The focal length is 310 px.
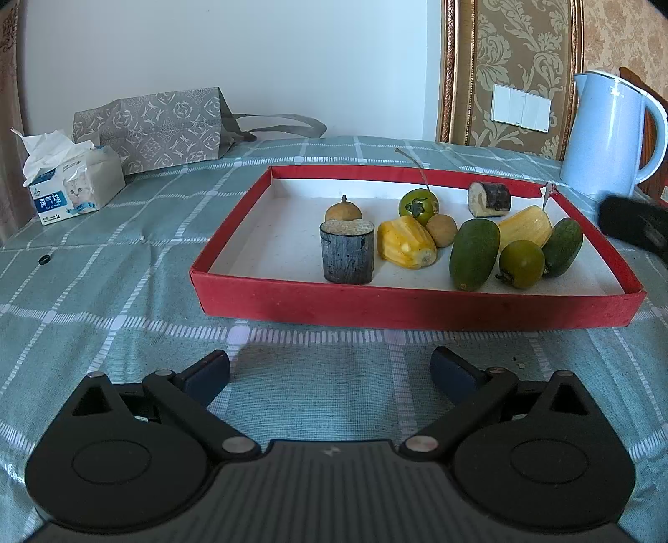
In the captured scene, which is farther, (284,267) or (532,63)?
(532,63)

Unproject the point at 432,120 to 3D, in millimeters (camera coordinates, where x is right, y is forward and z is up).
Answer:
(229, 620, 359)

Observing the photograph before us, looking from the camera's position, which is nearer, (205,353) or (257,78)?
(205,353)

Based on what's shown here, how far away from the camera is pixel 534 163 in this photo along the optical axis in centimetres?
48.3

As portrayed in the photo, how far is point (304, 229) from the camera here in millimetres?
262

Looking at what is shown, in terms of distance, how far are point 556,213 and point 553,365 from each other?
20.7 centimetres

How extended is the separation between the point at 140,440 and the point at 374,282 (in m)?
0.171

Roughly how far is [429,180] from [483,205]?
65 mm

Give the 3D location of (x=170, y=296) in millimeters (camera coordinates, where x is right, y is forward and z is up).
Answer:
(-111, 196, -13)

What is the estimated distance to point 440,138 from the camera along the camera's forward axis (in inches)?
24.04

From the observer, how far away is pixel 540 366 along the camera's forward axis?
0.485ft

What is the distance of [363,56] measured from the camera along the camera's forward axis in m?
0.584

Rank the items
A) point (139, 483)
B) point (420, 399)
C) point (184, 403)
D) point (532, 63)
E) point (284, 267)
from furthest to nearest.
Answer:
point (532, 63) → point (284, 267) → point (420, 399) → point (184, 403) → point (139, 483)

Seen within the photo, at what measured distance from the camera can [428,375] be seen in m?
0.151

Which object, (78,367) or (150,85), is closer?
(78,367)

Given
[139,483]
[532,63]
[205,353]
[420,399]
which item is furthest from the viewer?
[532,63]

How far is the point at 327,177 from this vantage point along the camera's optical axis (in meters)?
0.308

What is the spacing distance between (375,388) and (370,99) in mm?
694

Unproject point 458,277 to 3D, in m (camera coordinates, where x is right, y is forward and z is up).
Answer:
(0.081, 0.188, 0.001)

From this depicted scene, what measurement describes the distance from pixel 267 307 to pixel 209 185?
26.2 cm

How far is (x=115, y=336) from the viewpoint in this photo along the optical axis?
165mm

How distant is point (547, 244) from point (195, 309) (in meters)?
0.262

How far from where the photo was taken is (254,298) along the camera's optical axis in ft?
0.547
